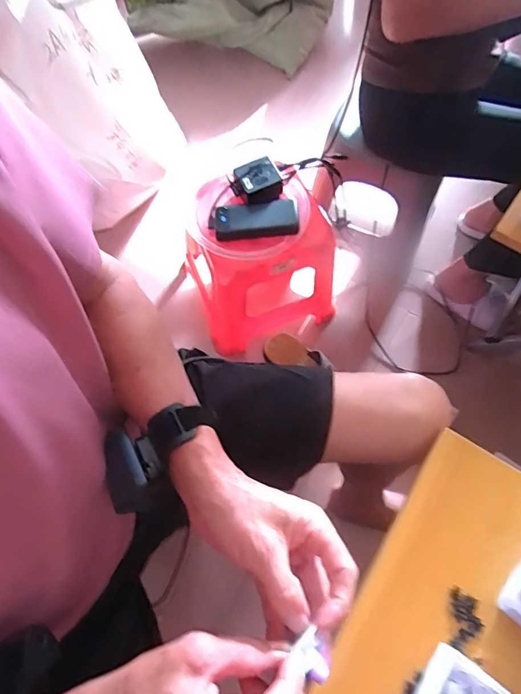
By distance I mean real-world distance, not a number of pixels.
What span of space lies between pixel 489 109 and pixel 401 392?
54.5 centimetres

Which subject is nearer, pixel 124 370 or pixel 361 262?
pixel 124 370

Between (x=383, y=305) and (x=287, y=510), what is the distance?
0.763 m

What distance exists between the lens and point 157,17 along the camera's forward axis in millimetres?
1096

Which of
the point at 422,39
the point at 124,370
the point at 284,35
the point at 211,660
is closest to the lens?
the point at 211,660

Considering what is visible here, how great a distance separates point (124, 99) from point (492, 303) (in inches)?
34.94

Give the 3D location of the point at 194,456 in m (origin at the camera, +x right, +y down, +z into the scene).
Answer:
(-0.051, 0.084, 0.342)

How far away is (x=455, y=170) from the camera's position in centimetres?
79.2

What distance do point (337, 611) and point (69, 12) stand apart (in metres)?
0.905

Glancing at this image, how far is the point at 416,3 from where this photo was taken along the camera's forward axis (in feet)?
2.002

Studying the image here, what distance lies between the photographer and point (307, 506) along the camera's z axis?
0.334 meters

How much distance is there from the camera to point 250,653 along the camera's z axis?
0.283 metres

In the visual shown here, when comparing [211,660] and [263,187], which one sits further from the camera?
[263,187]

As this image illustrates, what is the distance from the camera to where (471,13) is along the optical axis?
1.928ft

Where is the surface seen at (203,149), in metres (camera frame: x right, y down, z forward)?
(-0.162, -0.564, 1.274)

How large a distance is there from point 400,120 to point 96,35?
0.547 meters

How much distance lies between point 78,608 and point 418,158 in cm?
82.2

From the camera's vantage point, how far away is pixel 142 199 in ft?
3.544

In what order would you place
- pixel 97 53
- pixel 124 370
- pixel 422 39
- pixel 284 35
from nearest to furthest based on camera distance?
1. pixel 124 370
2. pixel 422 39
3. pixel 97 53
4. pixel 284 35

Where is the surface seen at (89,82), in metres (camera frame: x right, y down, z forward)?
(-0.325, -0.504, 0.849)

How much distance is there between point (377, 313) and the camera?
1016 millimetres

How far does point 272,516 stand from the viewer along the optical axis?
12.55 inches
